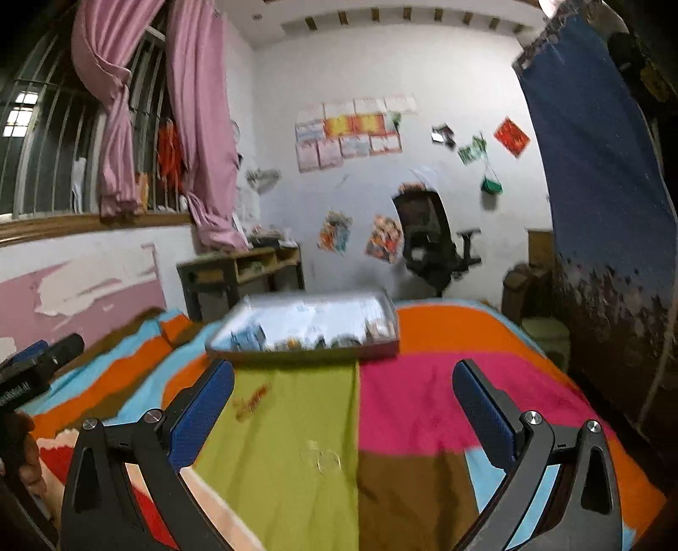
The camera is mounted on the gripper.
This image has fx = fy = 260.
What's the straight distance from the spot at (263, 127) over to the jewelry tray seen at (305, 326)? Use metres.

2.48

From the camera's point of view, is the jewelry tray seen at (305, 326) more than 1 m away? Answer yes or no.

No.

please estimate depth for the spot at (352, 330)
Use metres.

0.48

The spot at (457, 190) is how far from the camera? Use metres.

2.04

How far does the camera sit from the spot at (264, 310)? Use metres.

0.62

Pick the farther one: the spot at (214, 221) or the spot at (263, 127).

spot at (263, 127)

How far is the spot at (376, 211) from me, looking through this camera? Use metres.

2.20

